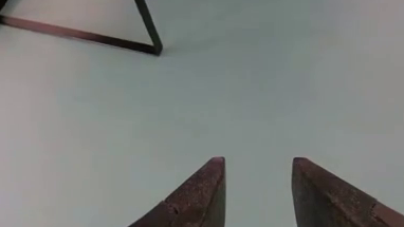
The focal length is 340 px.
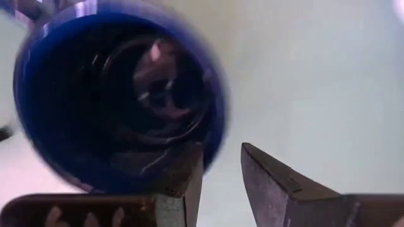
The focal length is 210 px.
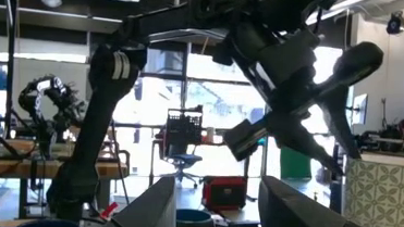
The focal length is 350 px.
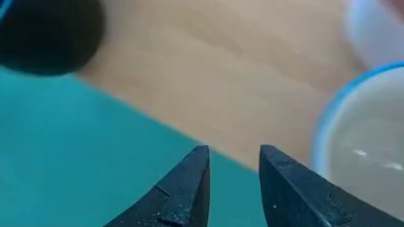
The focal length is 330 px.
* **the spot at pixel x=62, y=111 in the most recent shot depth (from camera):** 52.1 cm
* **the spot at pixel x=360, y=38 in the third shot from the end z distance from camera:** 17.0 cm
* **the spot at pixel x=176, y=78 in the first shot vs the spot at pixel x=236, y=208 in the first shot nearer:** The spot at pixel x=236, y=208 in the first shot
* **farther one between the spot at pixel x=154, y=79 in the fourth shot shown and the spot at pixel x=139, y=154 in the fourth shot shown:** The spot at pixel x=139, y=154 in the fourth shot shown
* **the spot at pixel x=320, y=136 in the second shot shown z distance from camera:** 19.1 cm
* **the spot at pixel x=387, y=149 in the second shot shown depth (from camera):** 19.6 cm
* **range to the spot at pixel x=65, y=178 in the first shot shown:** 28.3 cm
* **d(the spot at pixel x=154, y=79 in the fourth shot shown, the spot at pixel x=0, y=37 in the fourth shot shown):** 11.7 cm
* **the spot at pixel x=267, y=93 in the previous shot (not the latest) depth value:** 38.7 cm
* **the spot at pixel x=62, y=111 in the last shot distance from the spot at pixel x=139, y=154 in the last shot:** 15.4 cm
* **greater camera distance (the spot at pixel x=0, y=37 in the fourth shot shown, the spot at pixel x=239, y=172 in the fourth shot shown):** The spot at pixel x=239, y=172 in the fourth shot shown
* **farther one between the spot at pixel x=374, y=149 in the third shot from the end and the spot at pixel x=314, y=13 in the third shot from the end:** The spot at pixel x=374, y=149 in the third shot from the end
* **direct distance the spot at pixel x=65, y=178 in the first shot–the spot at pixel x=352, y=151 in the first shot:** 22.9 cm
